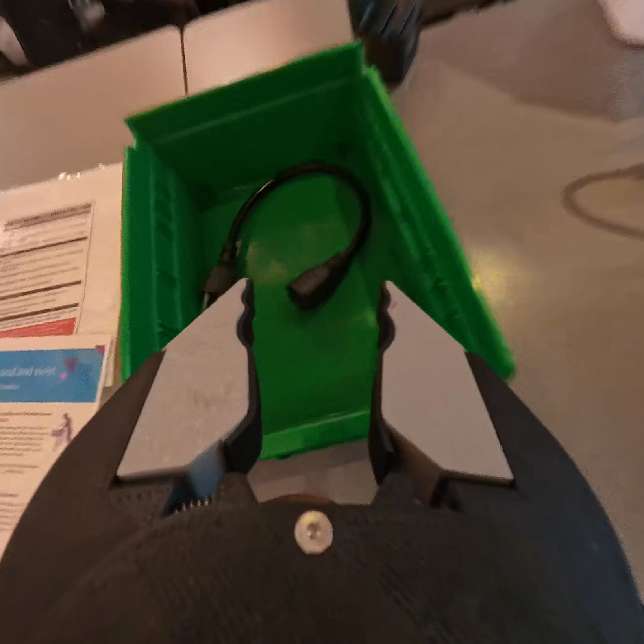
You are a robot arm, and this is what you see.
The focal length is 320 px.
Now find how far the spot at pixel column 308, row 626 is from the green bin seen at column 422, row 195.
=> 215 mm
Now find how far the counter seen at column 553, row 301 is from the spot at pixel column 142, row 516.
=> 311 mm
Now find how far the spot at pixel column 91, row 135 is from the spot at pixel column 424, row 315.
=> 529 mm
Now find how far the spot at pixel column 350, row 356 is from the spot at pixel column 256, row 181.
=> 221 mm
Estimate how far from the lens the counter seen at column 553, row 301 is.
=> 267 mm
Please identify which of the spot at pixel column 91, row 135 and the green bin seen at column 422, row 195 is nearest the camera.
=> The green bin seen at column 422, row 195
